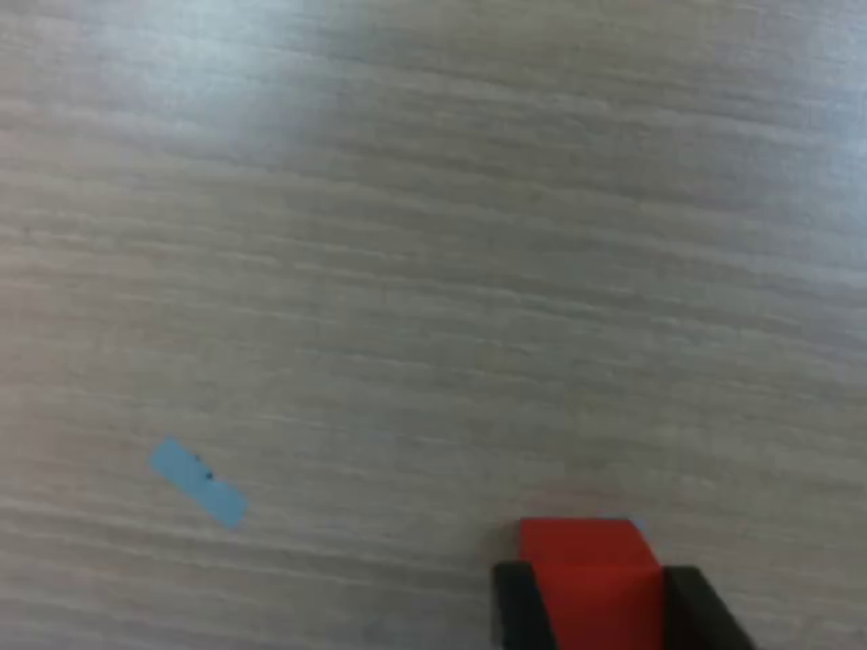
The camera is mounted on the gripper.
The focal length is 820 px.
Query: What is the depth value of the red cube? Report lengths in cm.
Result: Its depth is about 15.5 cm.
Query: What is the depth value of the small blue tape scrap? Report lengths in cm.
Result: Its depth is about 18.1 cm.
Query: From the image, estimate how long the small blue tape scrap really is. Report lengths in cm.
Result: Maybe 2.4 cm.
